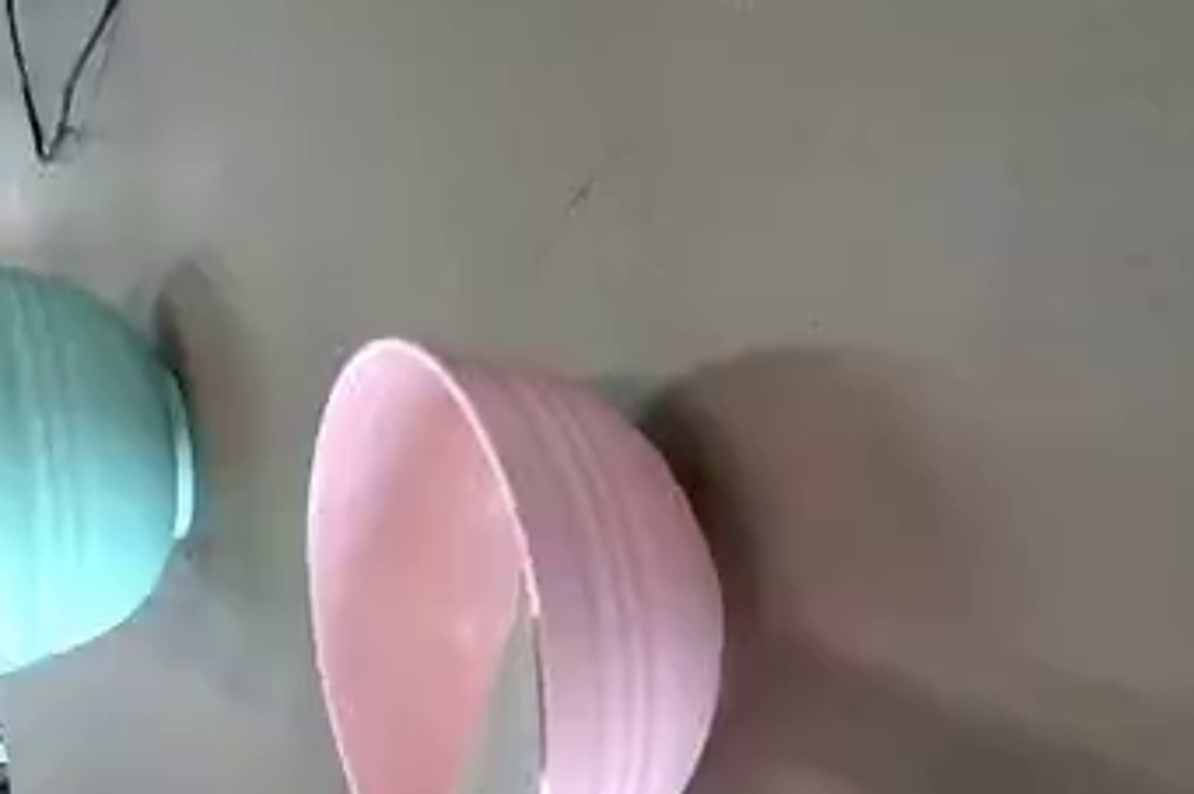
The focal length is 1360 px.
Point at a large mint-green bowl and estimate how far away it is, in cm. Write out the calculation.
Position in the image: (68, 459)
Endpoints: (40, 277), (95, 633)
Span in the image = sqrt((95 - 40)**2 + (633 - 277)**2) = 360 px
Actual span ~ 16.2 cm
Depth = focal length * actual span / span in the image = 1360 * 16.2 / 360 = 61.2 cm
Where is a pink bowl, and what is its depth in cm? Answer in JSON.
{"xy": [463, 519], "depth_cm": 31.5}
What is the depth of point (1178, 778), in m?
0.184
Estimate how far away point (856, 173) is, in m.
0.226
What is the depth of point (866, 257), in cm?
22.5
